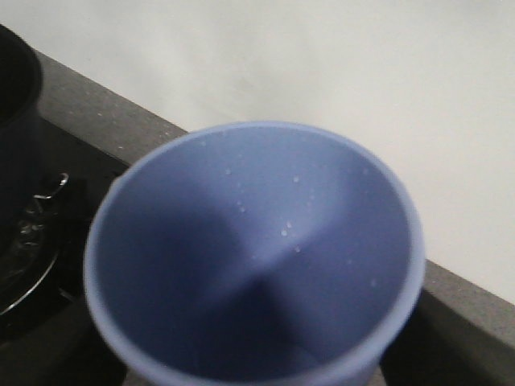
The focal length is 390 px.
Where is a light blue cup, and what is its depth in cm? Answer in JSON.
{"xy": [256, 256], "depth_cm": 13.7}
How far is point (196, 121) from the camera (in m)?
0.491
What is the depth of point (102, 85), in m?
0.519
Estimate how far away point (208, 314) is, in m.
0.134
